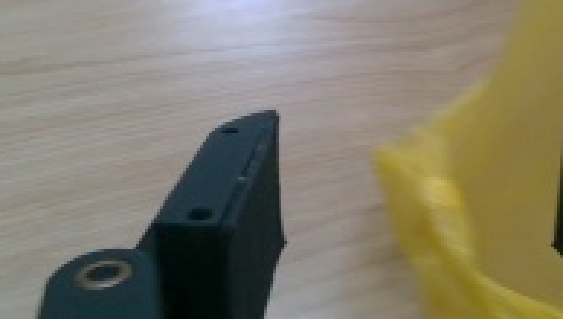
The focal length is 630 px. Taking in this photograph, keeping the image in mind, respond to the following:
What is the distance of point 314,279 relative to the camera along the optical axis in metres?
0.189

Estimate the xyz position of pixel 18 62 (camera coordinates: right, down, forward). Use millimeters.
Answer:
(-95, -36, 241)

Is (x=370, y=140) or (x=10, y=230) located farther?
(x=370, y=140)

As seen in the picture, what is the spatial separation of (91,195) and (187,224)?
0.139 meters

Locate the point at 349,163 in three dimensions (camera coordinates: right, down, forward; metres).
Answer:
(0.024, 0.001, 0.216)

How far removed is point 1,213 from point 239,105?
3.25 inches

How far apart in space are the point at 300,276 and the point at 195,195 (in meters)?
0.113

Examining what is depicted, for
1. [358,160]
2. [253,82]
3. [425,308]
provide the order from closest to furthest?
1. [425,308]
2. [358,160]
3. [253,82]

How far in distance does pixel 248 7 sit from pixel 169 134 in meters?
0.075

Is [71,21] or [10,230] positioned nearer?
[10,230]

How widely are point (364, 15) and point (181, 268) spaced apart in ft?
0.681

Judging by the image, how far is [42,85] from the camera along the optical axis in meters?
0.235

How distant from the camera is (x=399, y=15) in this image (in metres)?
0.266

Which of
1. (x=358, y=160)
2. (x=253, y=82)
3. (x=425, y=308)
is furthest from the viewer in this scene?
(x=253, y=82)

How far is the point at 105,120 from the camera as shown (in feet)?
0.740

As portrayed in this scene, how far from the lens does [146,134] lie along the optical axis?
0.222 m

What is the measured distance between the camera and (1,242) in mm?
196

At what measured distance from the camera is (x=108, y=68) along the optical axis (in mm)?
241

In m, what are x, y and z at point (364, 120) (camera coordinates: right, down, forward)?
(0.031, -0.014, 0.229)

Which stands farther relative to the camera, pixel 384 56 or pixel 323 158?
pixel 384 56

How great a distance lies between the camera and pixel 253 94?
0.235m

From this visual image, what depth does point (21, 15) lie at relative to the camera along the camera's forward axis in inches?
10.10

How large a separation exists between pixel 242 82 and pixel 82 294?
0.572 feet
